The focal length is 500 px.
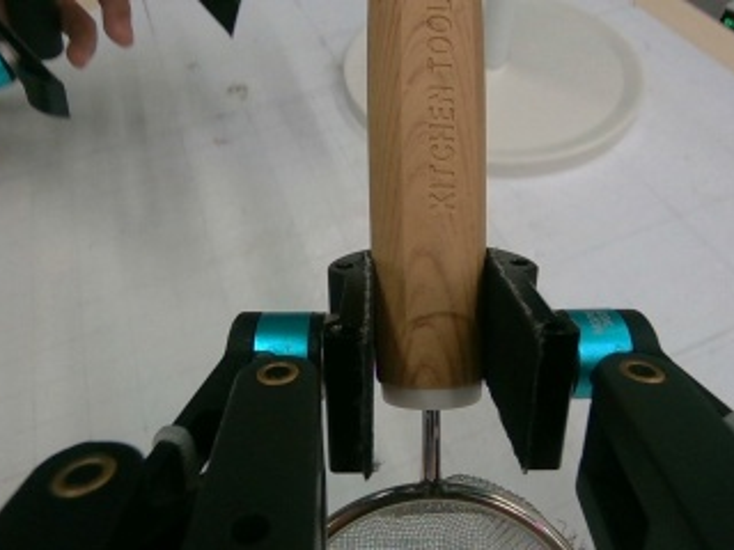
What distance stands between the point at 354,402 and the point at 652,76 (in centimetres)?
38.3

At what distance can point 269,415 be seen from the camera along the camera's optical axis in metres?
0.06

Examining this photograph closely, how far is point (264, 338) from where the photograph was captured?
0.08 m

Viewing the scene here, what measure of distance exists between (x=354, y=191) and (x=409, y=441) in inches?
5.94

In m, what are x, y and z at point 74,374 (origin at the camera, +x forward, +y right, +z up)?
(0.237, -0.138, -0.047)

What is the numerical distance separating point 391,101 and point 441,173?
15mm

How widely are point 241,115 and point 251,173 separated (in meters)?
0.06

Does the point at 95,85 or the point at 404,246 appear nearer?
the point at 404,246

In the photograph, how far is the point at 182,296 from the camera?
0.26 m

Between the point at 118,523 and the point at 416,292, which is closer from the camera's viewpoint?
the point at 118,523

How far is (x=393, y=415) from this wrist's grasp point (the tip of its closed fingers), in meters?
0.12

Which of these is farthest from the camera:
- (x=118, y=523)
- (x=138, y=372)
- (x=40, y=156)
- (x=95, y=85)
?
(x=95, y=85)

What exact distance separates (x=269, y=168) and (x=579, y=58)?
9.13 inches

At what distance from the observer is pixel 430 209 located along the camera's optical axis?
8.0 cm

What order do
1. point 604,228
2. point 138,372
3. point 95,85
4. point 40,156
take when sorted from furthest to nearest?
point 95,85 > point 40,156 > point 604,228 > point 138,372

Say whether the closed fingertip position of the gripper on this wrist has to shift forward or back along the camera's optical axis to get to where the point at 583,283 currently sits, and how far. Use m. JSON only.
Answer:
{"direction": "forward", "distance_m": 0.141}

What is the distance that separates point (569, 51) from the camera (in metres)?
0.35

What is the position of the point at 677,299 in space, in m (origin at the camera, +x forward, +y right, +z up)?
(0.244, 0.155, -0.012)

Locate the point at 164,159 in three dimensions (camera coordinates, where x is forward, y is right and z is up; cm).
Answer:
(32.3, -13.1, 7.5)

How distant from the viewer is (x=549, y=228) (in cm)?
27.5

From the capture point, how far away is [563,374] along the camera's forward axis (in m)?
0.07

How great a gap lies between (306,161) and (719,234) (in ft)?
0.79

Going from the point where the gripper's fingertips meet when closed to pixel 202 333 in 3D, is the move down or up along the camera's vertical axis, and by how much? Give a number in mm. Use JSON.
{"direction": "down", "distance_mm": 22}

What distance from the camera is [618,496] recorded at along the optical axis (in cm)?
6.2

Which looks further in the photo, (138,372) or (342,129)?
(342,129)

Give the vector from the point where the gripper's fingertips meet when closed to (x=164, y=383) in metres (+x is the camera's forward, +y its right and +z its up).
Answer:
(0.119, -0.104, -0.044)

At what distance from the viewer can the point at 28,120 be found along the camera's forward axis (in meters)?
0.35
